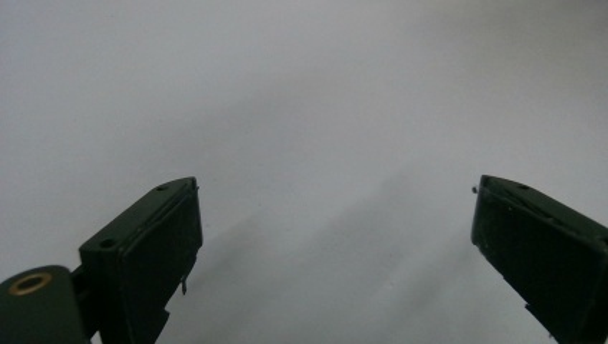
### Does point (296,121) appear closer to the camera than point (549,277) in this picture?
No

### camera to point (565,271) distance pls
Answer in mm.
Maybe 62 millimeters.

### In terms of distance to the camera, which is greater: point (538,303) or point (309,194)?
Point (309,194) is the farther one.

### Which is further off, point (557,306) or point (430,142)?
I think point (430,142).

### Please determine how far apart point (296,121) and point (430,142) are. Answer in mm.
64 millimeters or so.

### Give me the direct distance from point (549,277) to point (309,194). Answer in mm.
Just about 83 millimeters.

